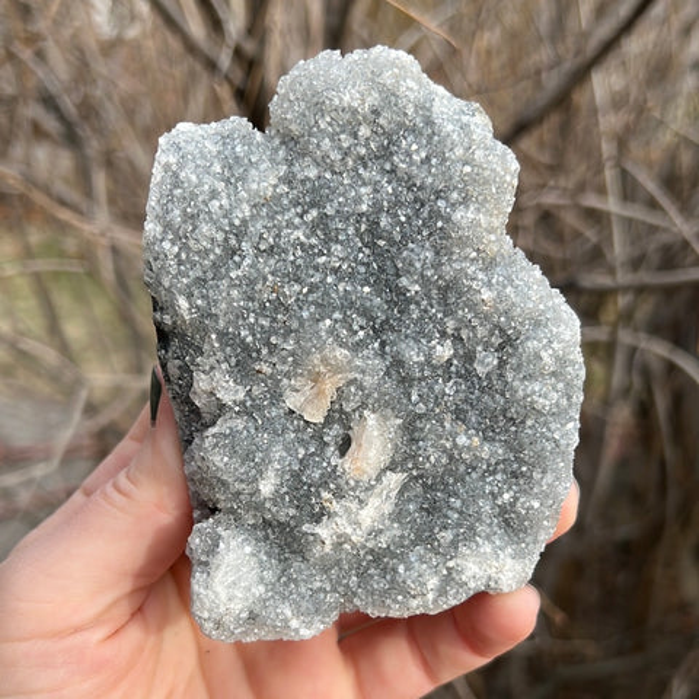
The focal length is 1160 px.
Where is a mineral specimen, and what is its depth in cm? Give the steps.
Location: (354, 353)
Edges: (328, 56), (380, 615)
Span in the image = √((380 − 328)² + (615 − 56)²) = 561 px
True span ≈ 10.6 cm
Depth = focal length × true span ÷ span in the image = 1160 × 10.6 ÷ 561 = 21.9 cm
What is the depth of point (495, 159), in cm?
21.2
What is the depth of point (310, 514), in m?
0.223
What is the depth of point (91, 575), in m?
0.240
